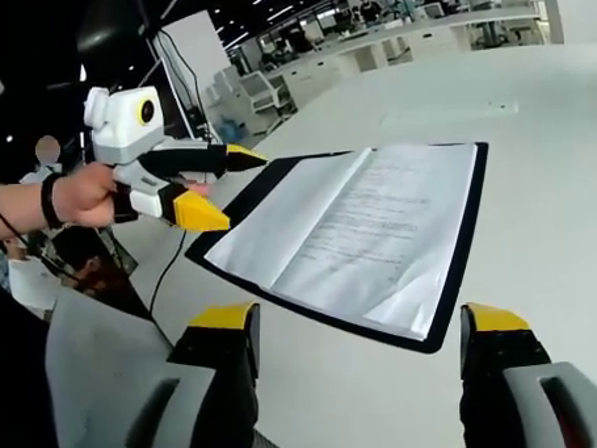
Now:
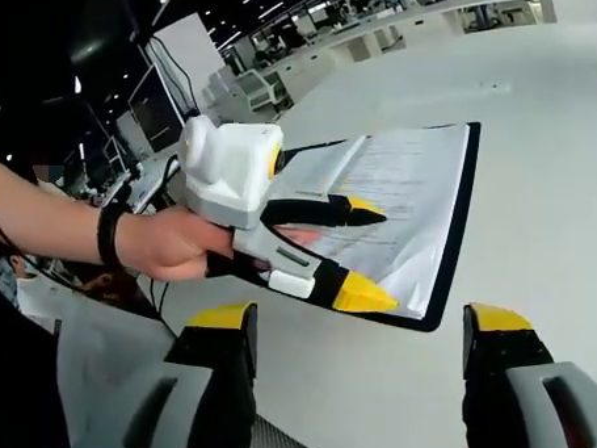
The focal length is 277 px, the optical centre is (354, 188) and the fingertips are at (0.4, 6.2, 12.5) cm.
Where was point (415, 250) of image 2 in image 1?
[419, 271]
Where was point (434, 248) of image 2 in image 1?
[439, 270]
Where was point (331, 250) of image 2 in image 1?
[333, 264]
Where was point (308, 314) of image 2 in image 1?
[310, 328]
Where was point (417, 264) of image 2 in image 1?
[421, 286]
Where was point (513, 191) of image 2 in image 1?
[519, 215]
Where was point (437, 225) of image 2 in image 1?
[442, 247]
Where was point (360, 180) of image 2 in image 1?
[364, 195]
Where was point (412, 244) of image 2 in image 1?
[416, 265]
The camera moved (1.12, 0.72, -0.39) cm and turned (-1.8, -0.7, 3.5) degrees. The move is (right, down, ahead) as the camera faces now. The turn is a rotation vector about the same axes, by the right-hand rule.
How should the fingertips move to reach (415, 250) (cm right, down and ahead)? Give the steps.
Match in image 1: (419, 271)
Lens distortion: too large to triangulate
Depth ≈ 24.9 cm
Right of the camera ≈ 5.6 cm
Down from the camera ≈ 5.7 cm
From the fingertips = (right, down, depth) - fingertips = (5.6, 5.7, 24.9) - (0.4, 6.2, 12.5) = (5.2, -0.5, 12.4) cm
Between the fingers? no
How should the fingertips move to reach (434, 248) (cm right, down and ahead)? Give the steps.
Match in image 1: (439, 270)
Lens distortion: too large to triangulate
Depth ≈ 24.5 cm
Right of the camera ≈ 7.4 cm
Down from the camera ≈ 5.6 cm
From the fingertips = (right, down, depth) - fingertips = (7.4, 5.6, 24.5) - (0.4, 6.2, 12.5) = (7.0, -0.6, 12.0) cm
Between the fingers? no
